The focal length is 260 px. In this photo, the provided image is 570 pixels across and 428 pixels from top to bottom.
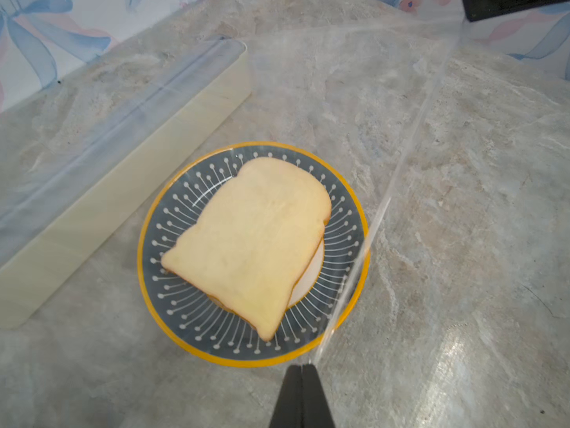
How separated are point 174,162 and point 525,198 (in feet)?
1.375

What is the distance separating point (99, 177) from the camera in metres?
0.253

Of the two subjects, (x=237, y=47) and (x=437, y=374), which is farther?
(x=237, y=47)

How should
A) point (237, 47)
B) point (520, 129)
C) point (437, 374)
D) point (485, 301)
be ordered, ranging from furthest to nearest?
point (520, 129) → point (237, 47) → point (485, 301) → point (437, 374)

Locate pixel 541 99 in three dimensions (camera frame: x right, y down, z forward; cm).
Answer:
(38.9, -16.3, 38.0)

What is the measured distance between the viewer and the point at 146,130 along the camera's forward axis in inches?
10.66

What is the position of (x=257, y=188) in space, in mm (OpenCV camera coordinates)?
(-25, -22, 255)

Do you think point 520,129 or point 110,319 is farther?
point 520,129

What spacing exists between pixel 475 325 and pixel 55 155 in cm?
48.8

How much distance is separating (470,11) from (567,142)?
345mm

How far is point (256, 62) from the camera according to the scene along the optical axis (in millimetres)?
416

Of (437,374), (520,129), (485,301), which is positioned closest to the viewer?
(437,374)

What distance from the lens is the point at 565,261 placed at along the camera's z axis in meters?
0.261

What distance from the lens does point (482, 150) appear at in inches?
13.08

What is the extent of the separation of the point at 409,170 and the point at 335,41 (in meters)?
0.260

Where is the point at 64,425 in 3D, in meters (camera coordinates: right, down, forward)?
(-0.169, 0.152, 0.207)

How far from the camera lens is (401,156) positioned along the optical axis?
12.89 inches

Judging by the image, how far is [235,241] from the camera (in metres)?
0.230

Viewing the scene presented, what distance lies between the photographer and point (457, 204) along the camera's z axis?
0.294m

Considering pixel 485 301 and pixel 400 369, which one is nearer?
pixel 400 369

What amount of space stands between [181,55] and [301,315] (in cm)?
40.4

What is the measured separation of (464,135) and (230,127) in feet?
1.023

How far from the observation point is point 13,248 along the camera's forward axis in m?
0.223
